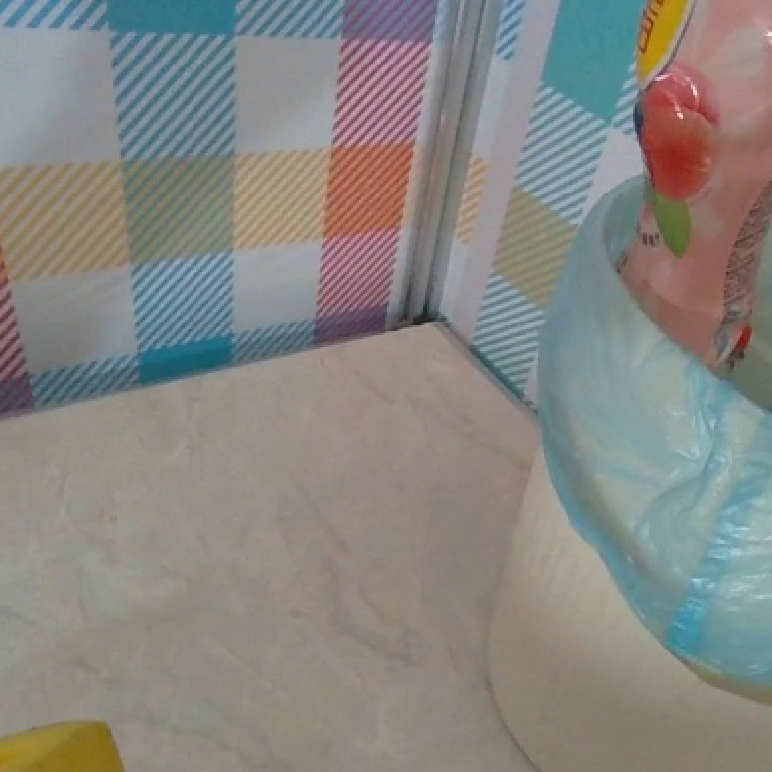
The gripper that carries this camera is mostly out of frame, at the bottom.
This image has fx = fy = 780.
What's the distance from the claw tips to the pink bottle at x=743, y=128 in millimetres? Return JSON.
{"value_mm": 228}
